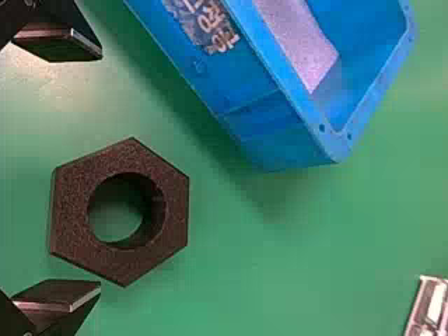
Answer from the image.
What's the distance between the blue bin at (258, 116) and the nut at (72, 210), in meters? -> 0.153 meters
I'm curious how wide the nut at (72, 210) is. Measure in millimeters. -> 84 millimeters
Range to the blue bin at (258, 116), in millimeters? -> 255 millimeters
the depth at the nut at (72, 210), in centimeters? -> 17.8 centimeters
